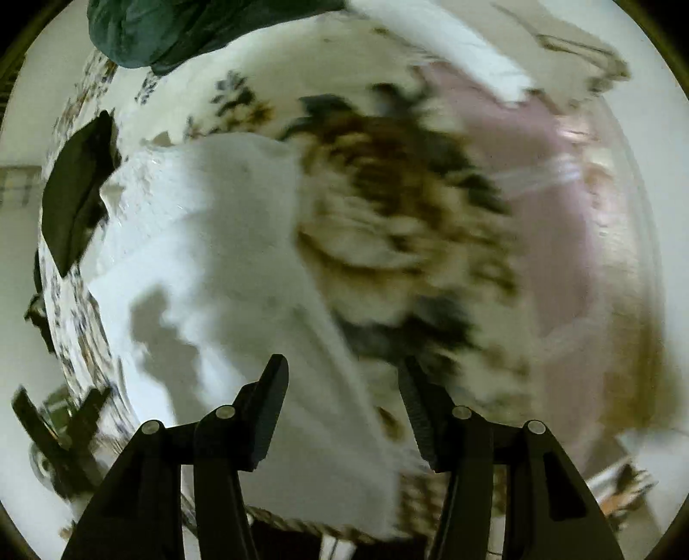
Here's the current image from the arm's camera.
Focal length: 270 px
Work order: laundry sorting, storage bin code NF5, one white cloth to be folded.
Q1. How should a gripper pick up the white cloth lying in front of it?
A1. Pinch it gently by an edge or corner and lift slowly so that it doesn't bunch up or drag the cover beneath.

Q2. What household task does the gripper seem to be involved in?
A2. Handling or folding laundry

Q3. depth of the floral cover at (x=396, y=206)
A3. Maybe 20.8 cm.

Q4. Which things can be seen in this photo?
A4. There are black gripper fingers, a white cloth, dark green fabric items, other pale fabric and a floral cover with a pink section.

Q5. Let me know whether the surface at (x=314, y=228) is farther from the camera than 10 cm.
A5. yes

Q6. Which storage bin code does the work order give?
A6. NF5

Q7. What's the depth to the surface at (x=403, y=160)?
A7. Roughly 19.9 cm.

